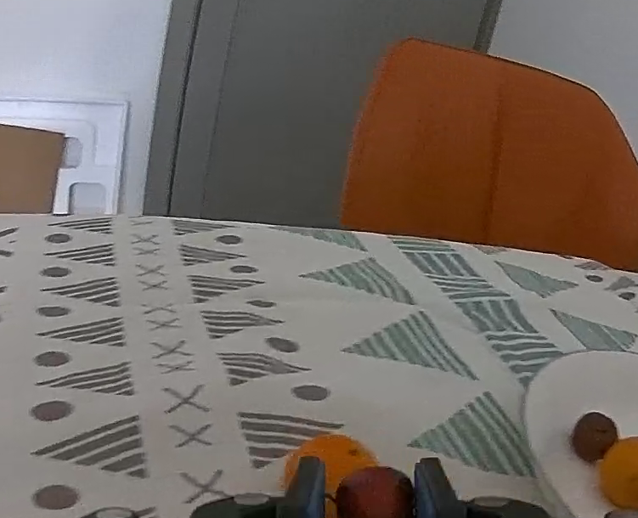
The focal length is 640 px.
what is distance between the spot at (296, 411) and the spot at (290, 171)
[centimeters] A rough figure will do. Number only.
150
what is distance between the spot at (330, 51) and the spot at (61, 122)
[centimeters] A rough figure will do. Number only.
73
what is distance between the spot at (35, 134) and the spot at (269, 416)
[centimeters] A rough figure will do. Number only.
146
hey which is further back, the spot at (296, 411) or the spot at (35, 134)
spot at (35, 134)
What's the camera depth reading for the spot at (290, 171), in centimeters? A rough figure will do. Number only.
176
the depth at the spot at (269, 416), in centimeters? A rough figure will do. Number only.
29
